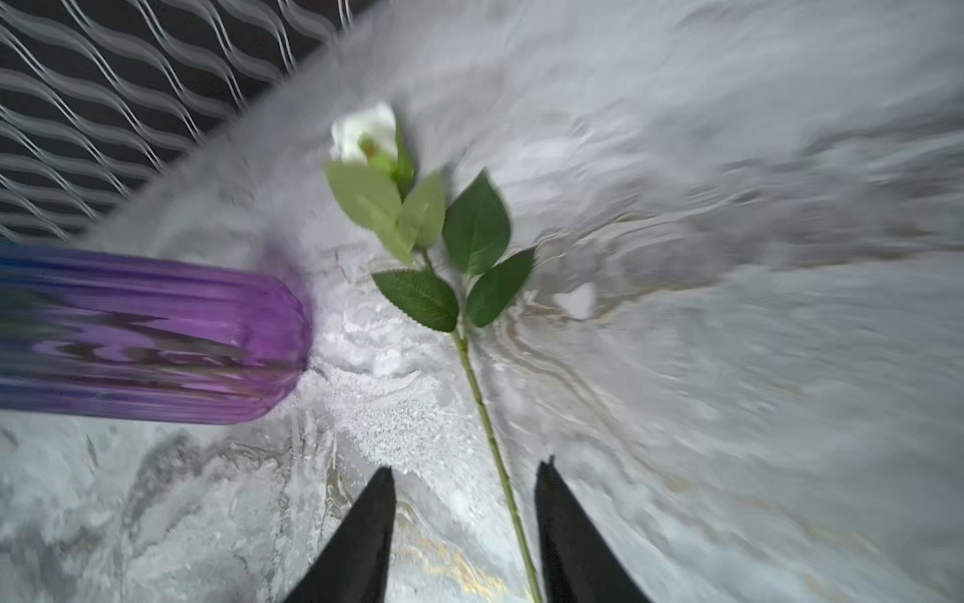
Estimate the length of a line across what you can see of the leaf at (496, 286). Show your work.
Actual size: about 5.2 cm
Endpoints: (471, 320), (525, 250)
Apparent size = sqrt((525 - 471)^2 + (320 - 250)^2) = 88 px
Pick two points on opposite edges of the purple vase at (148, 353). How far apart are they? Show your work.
Actual size: about 8.8 cm
Endpoints: (143, 419), (157, 260)
Apparent size = sqrt((157 - 143)^2 + (419 - 260)^2) = 160 px
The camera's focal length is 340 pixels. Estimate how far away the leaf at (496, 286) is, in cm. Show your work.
Distance = focal length * actual size / apparent size = 340 * 5.2 / 88 = 20.1 cm
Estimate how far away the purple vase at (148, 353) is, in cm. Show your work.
Distance = focal length * actual size / apparent size = 340 * 8.8 / 160 = 18.7 cm
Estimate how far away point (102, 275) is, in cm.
17.1
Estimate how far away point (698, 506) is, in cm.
14.8
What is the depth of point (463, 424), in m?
0.20
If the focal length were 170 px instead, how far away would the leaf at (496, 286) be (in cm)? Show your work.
Distance = focal length * actual size / apparent size = 170 * 5.2 / 88 = 10.0 cm
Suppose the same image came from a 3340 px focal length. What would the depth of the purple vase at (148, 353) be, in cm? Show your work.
Distance = focal length * actual size / apparent size = 3340 * 8.8 / 160 = 183.7 cm
